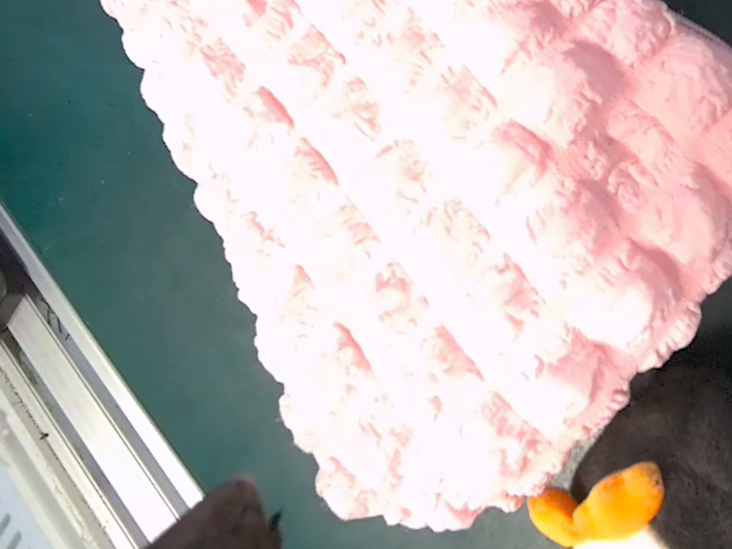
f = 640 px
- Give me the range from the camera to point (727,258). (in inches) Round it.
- 6 in
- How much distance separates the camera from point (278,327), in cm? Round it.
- 22 cm
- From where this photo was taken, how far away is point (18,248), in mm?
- 410 mm
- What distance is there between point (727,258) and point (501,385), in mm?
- 70 mm
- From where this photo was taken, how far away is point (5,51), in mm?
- 405 mm
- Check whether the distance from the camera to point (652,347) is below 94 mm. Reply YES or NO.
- NO
